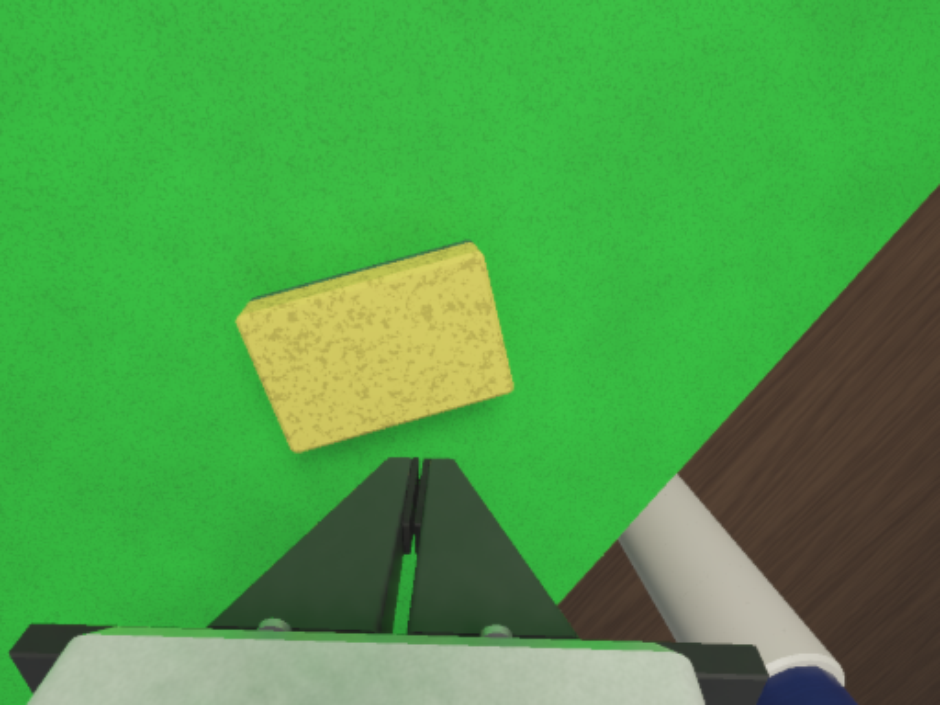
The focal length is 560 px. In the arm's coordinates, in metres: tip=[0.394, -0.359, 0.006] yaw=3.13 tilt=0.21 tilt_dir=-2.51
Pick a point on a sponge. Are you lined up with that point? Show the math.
Sponge: pixel (379, 346)
Where the gripper would land: (404, 332)
Gap right in the picture: about -0.011 m
Gap up in the picture: about -0.005 m
Picture right, in the arm's axes = (cos(yaw), sin(yaw)) = (cos(3.13), sin(3.13)) = (-1.000, 0.012)
Picture up, in the arm's axes = (-sin(yaw), cos(yaw)) = (-0.012, -1.000)
Move = gap right * picture right + gap up * picture up = -0.011 * (-1.000, 0.012) + (-0.005) * (-0.012, -1.000) = (0.011, 0.005) m
New position = tip + move = (0.394, -0.359) + (0.011, 0.005) = (0.405, -0.354) m
Distance to move = sqrt(0.011^2 + 0.005^2) = 0.012 m
Lined up (within 0.02 m)? 0.012 < 0.02, so yes
